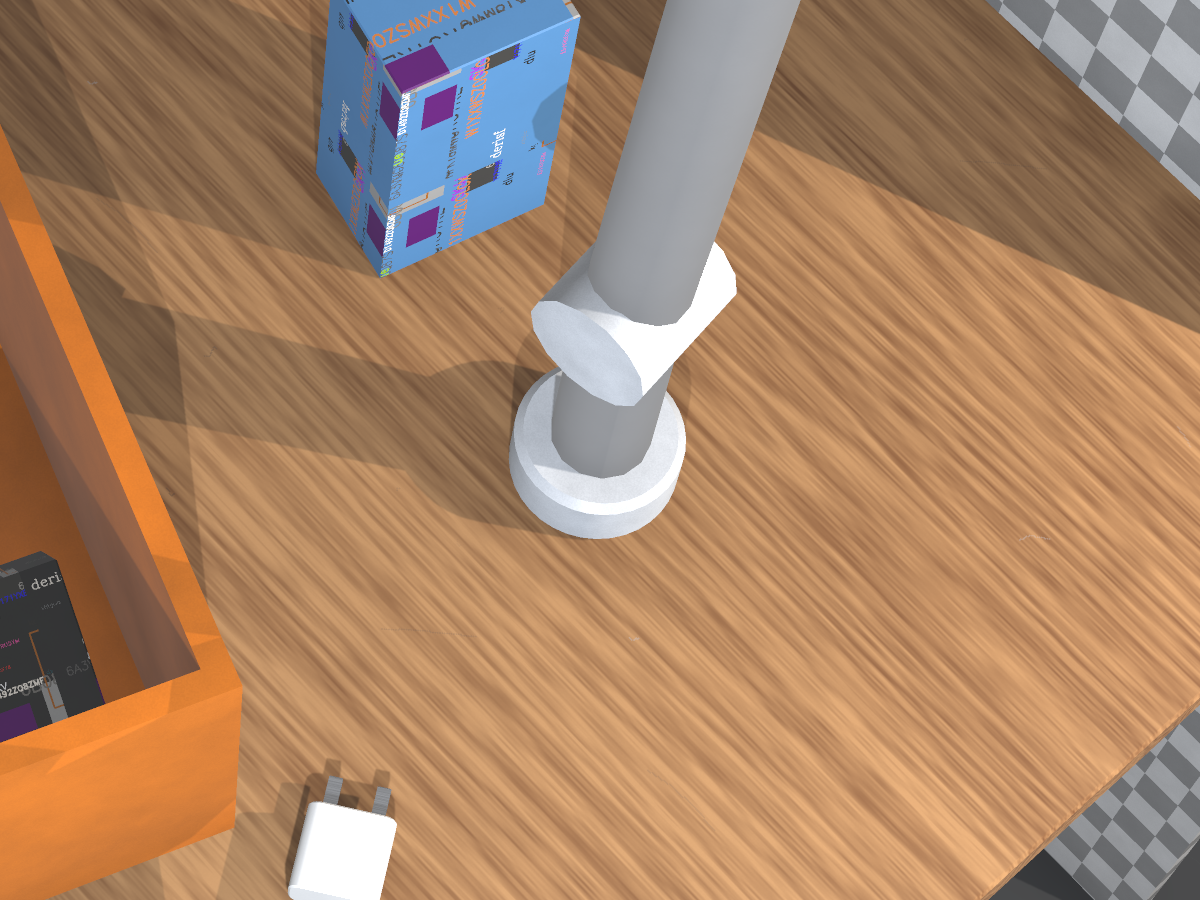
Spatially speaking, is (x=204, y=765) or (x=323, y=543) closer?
(x=204, y=765)

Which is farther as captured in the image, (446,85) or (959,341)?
(959,341)

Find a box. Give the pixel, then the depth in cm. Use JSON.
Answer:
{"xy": [440, 117], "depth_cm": 162.2}

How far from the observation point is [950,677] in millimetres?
1681

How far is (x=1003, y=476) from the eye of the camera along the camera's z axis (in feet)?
5.671

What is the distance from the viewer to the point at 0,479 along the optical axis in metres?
1.667

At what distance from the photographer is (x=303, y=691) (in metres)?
1.642

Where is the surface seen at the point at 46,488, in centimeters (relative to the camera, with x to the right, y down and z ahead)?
(-25.4, 1.8, 166.8)

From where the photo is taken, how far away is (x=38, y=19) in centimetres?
177.8

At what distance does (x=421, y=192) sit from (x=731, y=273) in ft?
0.629

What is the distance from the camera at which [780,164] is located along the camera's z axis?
5.869 ft

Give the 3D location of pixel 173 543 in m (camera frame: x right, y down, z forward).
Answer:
(-0.174, 0.038, 1.482)

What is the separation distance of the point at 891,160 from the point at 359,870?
46.2cm

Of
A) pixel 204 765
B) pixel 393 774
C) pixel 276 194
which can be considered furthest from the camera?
pixel 276 194

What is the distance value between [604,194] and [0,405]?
31.1 centimetres

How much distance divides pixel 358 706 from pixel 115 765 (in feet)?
0.616

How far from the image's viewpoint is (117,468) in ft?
4.899

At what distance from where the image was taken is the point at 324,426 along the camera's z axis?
66.94 inches
